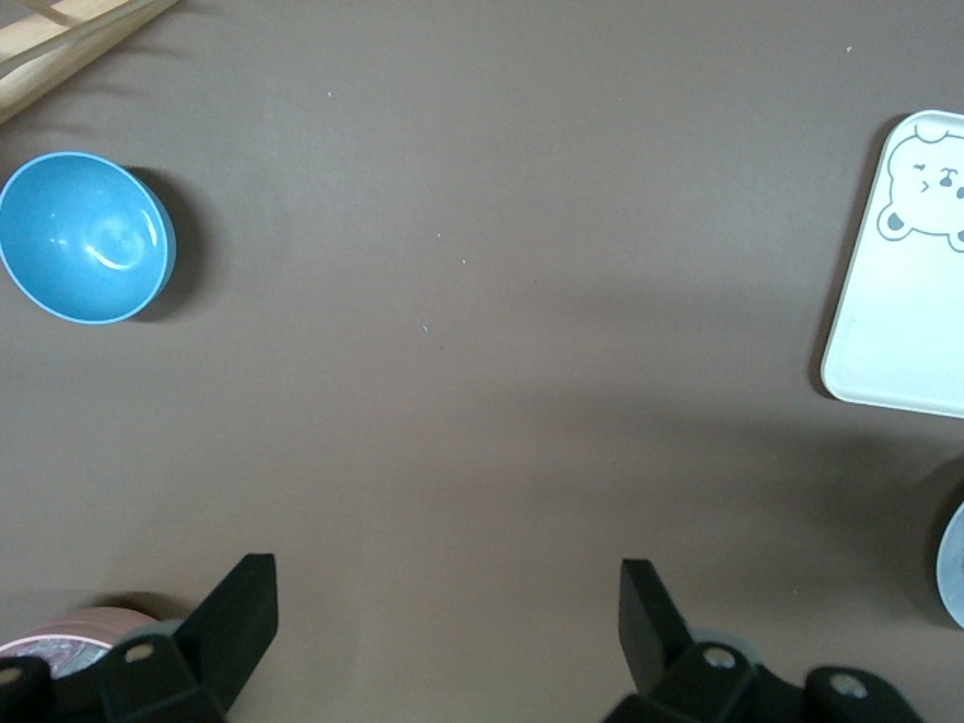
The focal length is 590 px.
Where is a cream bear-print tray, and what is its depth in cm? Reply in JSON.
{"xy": [895, 347], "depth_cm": 56.0}
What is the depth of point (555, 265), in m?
0.534
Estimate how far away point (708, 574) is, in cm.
60.9
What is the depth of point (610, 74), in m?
0.501
